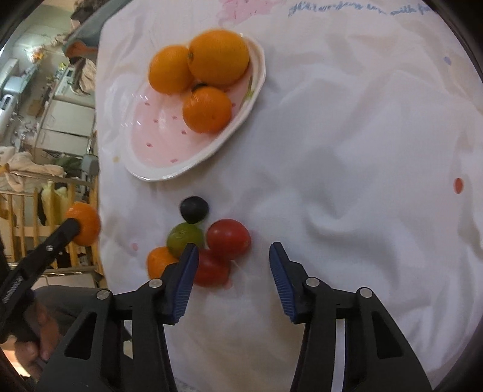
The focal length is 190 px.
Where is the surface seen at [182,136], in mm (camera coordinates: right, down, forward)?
(-56, -69, 185)

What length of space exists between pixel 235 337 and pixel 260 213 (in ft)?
0.333

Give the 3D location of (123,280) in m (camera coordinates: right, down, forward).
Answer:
(-0.148, 0.107, 0.201)

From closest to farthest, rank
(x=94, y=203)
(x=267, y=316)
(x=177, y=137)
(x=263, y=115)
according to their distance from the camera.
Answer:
(x=267, y=316) < (x=263, y=115) < (x=177, y=137) < (x=94, y=203)

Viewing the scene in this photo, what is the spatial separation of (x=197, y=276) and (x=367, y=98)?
184mm

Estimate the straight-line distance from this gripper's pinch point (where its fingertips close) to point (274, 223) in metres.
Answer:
0.034

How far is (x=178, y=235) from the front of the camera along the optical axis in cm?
14.9

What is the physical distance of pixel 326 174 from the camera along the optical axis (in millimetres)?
108

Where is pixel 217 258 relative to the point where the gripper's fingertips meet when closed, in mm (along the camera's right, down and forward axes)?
(-14, 8, 7)

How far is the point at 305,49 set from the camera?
11.5cm

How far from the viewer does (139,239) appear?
0.194 m

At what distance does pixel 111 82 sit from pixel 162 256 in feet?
1.239

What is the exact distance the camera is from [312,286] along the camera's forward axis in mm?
71

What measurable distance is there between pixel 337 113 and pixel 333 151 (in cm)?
2.9

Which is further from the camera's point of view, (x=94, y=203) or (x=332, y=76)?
(x=94, y=203)

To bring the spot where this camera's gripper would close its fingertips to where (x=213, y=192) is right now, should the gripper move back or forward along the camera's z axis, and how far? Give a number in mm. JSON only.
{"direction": "forward", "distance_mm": 25}

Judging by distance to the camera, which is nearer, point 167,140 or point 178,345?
point 178,345

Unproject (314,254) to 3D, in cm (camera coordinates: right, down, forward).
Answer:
(5.1, 3.4, 10.9)

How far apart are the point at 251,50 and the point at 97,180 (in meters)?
1.473

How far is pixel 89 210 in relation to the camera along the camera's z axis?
5.53 inches

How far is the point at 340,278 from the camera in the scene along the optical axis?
94 millimetres

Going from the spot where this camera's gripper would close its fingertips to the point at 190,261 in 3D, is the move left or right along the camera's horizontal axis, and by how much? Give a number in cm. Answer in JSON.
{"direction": "left", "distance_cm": 2.6}

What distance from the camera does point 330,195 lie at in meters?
0.107

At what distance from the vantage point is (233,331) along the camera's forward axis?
121 mm

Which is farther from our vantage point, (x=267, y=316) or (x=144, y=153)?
(x=144, y=153)

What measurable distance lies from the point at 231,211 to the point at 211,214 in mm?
20

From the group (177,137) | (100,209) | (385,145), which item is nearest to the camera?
(385,145)
